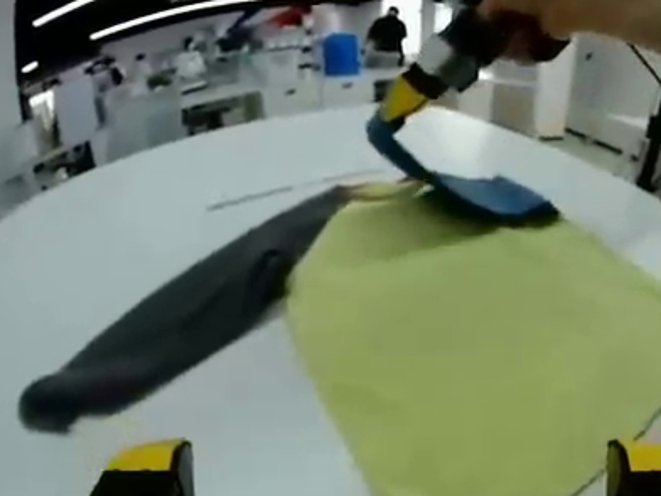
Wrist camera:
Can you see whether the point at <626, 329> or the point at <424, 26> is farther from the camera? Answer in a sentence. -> Of the point at <626, 329> and the point at <424, 26>, the more distant from the viewpoint is the point at <424, 26>.
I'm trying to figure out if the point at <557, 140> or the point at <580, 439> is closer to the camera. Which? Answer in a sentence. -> Of the point at <557, 140> and the point at <580, 439>, the camera is closer to the point at <580, 439>.
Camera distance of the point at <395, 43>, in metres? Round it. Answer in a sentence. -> The distance from the camera to the point at <395, 43> is 4.1 meters.
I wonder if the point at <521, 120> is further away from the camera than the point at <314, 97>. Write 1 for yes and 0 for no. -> 1
